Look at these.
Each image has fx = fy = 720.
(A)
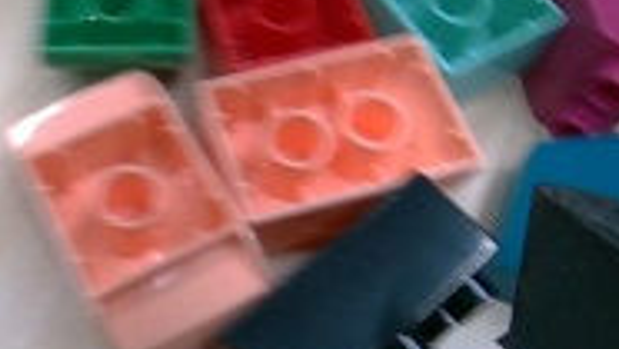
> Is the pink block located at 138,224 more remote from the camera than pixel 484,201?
no
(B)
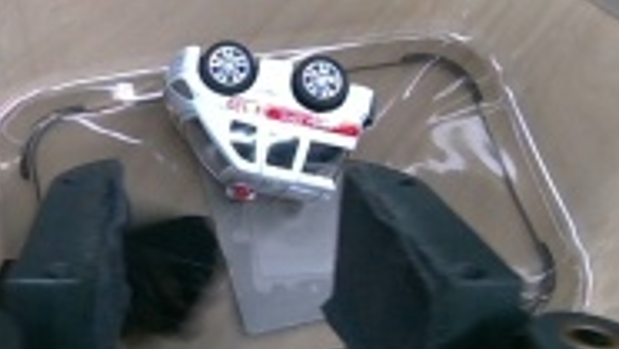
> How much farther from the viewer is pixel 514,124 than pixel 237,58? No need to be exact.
The front-to-back separation from pixel 237,58 back to pixel 514,124 is 0.08 meters.
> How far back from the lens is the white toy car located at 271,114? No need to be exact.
The camera depth at the white toy car located at 271,114 is 0.22 meters.
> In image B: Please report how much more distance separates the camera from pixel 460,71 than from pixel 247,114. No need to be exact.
Along the optical axis, pixel 460,71 lies beyond pixel 247,114 by 0.08 meters.
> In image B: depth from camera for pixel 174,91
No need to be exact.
The image puts pixel 174,91 at a depth of 0.22 meters.
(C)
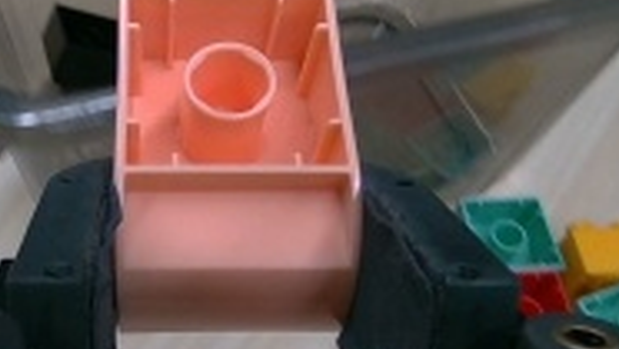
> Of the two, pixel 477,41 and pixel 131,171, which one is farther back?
Of pixel 477,41 and pixel 131,171, the one with the larger depth is pixel 477,41.
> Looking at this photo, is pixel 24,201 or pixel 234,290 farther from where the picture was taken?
Between pixel 234,290 and pixel 24,201, the one that lies farther from the camera is pixel 24,201.
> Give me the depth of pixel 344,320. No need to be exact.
Pixel 344,320 sits 0.11 meters from the camera.
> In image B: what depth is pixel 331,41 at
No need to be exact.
As far as I can tell, pixel 331,41 is 0.29 meters from the camera.
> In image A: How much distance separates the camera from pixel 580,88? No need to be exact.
From the lens, pixel 580,88 is about 0.17 meters away.
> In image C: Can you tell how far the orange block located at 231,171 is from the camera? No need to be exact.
The camera depth at the orange block located at 231,171 is 0.10 meters.
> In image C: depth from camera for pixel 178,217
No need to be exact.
Pixel 178,217 is at a depth of 0.10 meters.
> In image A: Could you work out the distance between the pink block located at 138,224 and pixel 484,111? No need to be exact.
The pink block located at 138,224 and pixel 484,111 sit about 0.09 meters from each other.
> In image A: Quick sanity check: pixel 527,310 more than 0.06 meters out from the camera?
yes
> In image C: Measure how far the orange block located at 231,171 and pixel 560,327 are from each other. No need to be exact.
Straight-line distance, the orange block located at 231,171 to pixel 560,327: 0.04 meters.
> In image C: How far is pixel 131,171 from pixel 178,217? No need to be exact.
Pixel 131,171 and pixel 178,217 are 0.01 meters apart.
